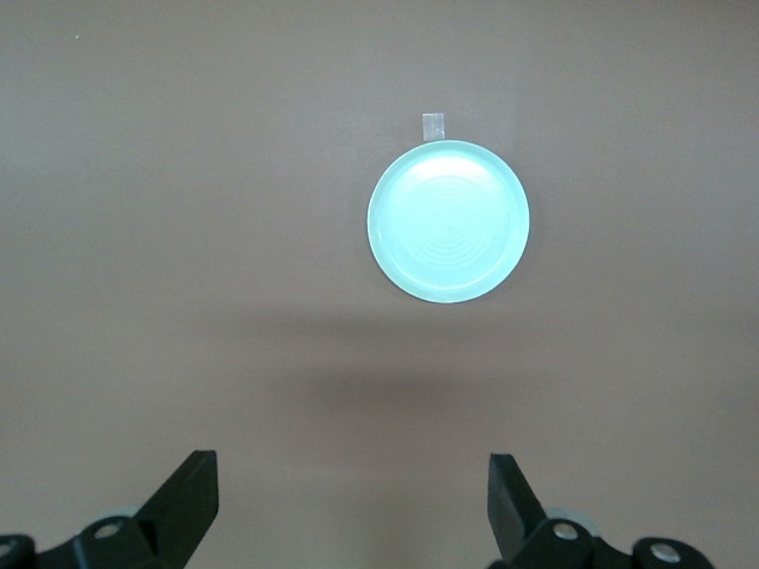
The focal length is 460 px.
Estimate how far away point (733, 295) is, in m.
0.54
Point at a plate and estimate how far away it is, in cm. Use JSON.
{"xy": [448, 212], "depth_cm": 53.0}
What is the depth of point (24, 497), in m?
0.62
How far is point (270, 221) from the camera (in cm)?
54.3
